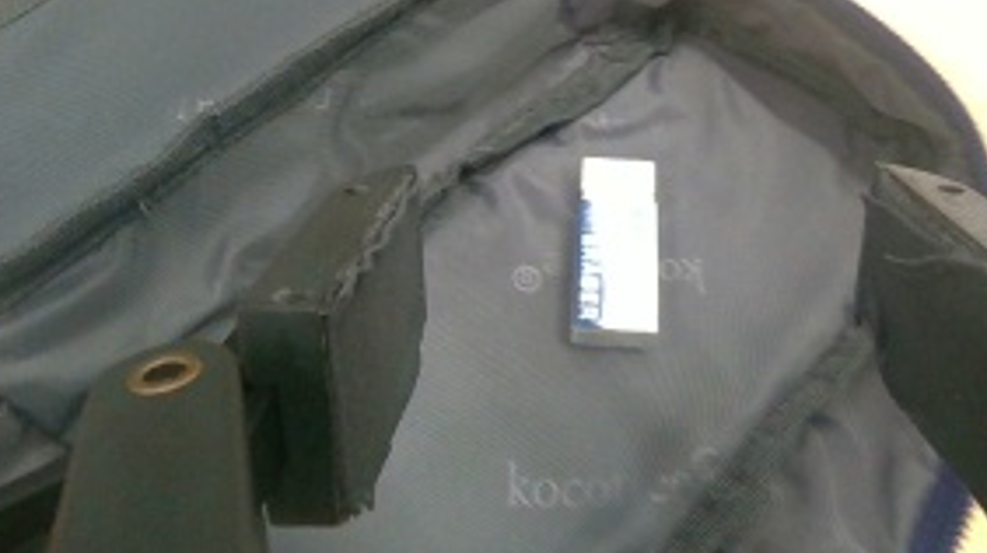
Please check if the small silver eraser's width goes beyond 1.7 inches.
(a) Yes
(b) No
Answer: b
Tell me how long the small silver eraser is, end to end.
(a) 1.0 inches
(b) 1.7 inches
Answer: b
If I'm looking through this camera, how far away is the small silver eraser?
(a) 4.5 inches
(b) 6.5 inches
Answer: b
